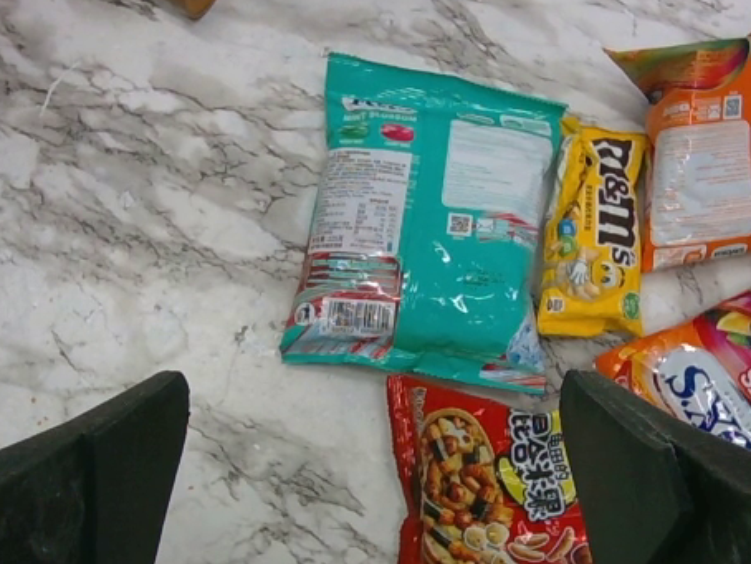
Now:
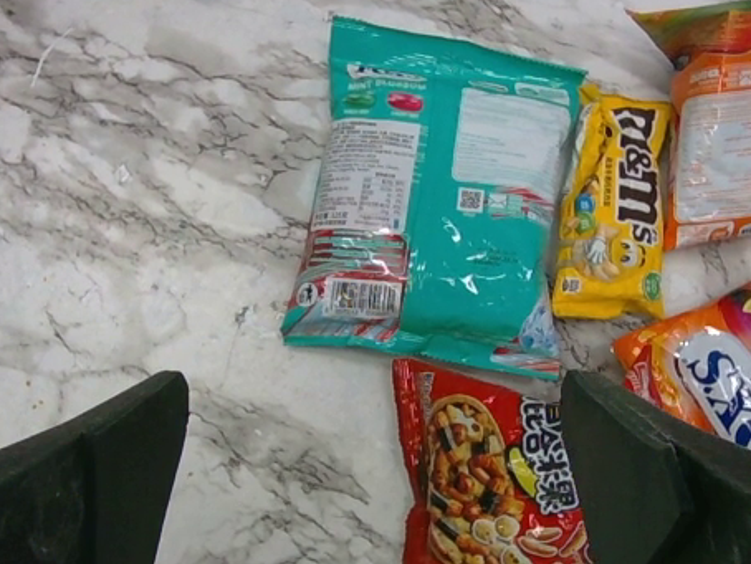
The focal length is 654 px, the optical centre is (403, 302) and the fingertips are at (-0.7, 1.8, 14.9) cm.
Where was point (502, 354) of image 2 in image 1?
[490, 370]
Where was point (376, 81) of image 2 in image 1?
[369, 113]
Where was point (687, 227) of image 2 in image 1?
[663, 250]
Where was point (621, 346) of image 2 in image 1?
[602, 362]
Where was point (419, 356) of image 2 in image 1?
[411, 372]
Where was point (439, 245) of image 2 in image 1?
[430, 267]
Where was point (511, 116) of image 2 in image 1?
[497, 146]
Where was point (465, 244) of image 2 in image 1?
[455, 266]
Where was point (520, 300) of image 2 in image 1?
[507, 318]
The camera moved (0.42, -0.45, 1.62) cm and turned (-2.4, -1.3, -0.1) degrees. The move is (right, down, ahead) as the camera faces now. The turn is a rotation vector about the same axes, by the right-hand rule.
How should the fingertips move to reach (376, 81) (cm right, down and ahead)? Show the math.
In image 1: (369, 113)
Lens distortion: small
Without the rotation = (369, 113) rotated by (2.4, 1.3, 0.1) degrees = (384, 83)
Disparity in x = 384 - 376 = 8 px, too small to triangulate
Depth by eye: about 33.3 cm
Right of the camera = (x - centre x) * depth / focal length = (376 - 403) * 33.3 / 654 = -1.4 cm
Down from the camera = (y - centre y) * depth / focal length = (81 - 302) * 33.3 / 654 = -11.3 cm
From the fingertips = (right, down, depth) - fingertips = (-1.4, -11.3, 33.3) - (-0.7, 1.8, 14.9) = (-0.7, -13.1, 18.4) cm
If I closed now, would that point be between the fingertips? no
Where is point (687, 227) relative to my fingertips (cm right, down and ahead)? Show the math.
In image 1: (663, 250)
Lens distortion: small
Without the rotation = (663, 250) rotated by (2.4, 1.3, 0.1) degrees = (682, 222)
Disparity in x = 682 - 687 = -5 px, too small to triangulate
Depth by eye: about 33.2 cm
Right of the camera = (x - centre x) * depth / focal length = (687 - 403) * 33.2 / 654 = 14.4 cm
Down from the camera = (y - centre y) * depth / focal length = (227 - 302) * 33.2 / 654 = -3.8 cm
From the fingertips = (right, down, depth) - fingertips = (14.4, -3.8, 33.2) - (-0.7, 1.8, 14.9) = (15.1, -5.6, 18.3) cm
If I closed now, would that point be between the fingertips? no
